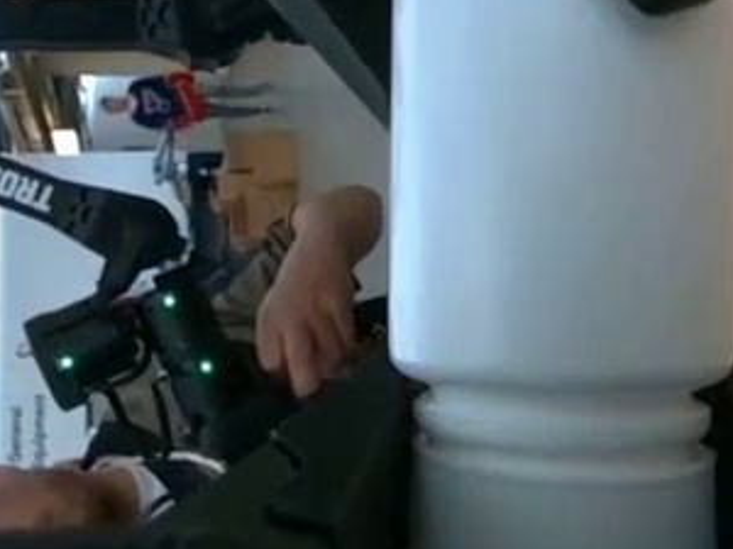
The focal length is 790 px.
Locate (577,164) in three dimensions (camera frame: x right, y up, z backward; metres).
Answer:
(0.022, 0.011, -0.079)

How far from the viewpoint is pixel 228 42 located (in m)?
0.639

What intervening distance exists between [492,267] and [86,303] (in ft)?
2.142

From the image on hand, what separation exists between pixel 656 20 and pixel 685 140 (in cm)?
1.3

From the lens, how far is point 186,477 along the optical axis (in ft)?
2.325

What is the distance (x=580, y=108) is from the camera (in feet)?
0.257

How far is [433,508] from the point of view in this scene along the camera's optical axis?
0.087 meters

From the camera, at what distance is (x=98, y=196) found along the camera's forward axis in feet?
2.160

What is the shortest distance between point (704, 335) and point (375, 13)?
7.2 centimetres

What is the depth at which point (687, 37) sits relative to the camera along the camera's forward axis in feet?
0.258

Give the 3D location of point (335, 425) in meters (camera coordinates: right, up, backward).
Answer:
(-0.003, -0.015, -0.079)

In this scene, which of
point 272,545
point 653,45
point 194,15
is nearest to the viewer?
point 272,545

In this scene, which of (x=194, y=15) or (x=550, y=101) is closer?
(x=550, y=101)

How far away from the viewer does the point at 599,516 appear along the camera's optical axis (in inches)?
3.10

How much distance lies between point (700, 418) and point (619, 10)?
44 mm

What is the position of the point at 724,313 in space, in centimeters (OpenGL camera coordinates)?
(3.9, -0.4, -8.3)

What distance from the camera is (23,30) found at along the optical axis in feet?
2.215

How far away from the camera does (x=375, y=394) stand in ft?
0.285

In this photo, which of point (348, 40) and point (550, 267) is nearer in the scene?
point (550, 267)

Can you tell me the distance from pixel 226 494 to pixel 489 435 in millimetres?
29

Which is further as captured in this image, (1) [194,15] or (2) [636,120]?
(1) [194,15]

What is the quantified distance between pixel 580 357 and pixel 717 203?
0.023m

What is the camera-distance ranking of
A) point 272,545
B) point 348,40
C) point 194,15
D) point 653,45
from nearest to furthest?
point 272,545 → point 653,45 → point 348,40 → point 194,15
